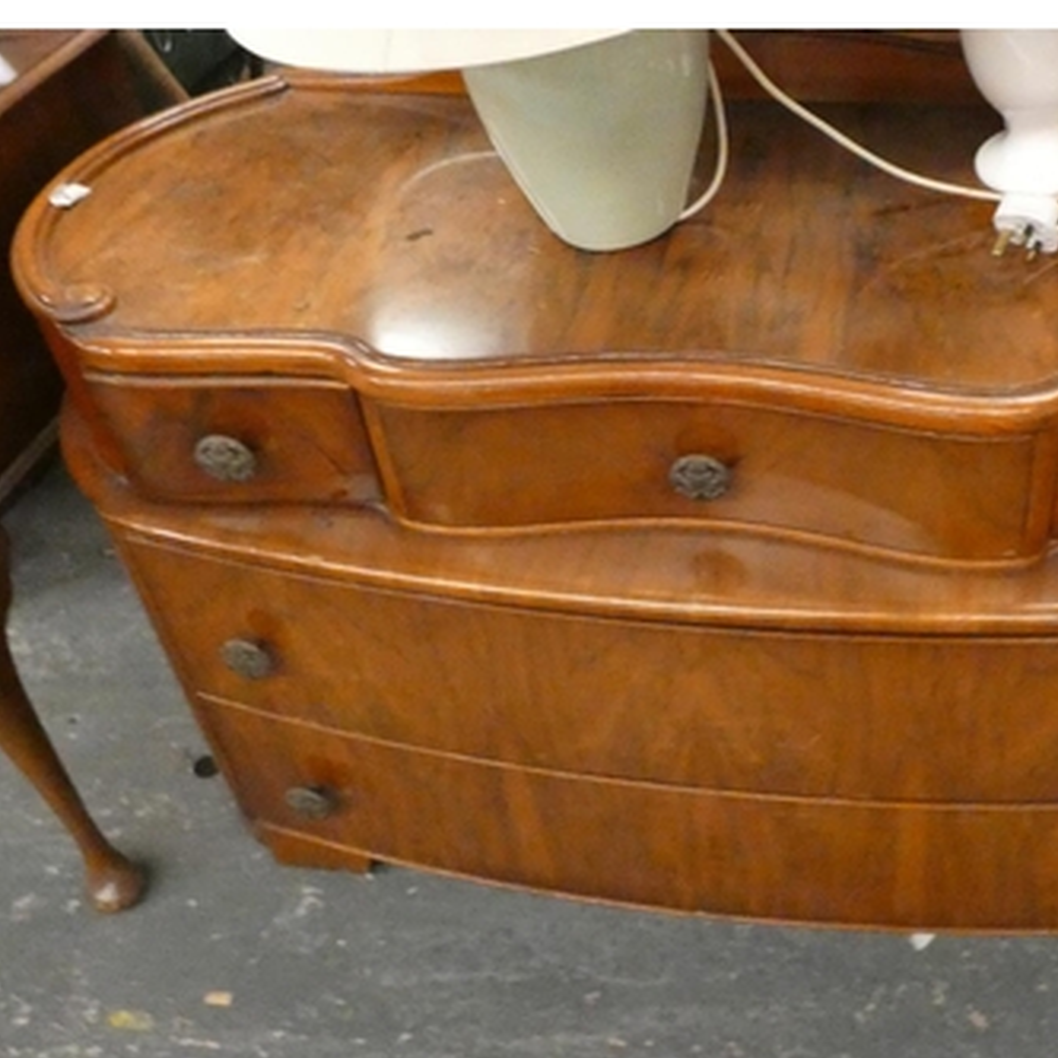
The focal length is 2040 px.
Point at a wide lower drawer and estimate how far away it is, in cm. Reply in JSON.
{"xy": [767, 694], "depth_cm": 167.3}
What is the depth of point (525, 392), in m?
1.52
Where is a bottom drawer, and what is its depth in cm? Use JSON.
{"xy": [764, 843], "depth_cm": 182.9}
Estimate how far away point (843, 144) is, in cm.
167.0
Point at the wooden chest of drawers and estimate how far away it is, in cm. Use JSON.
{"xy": [779, 513], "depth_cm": 160.5}
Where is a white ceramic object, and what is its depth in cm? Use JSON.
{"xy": [1037, 106], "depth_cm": 157.9}
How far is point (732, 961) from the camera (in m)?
2.01
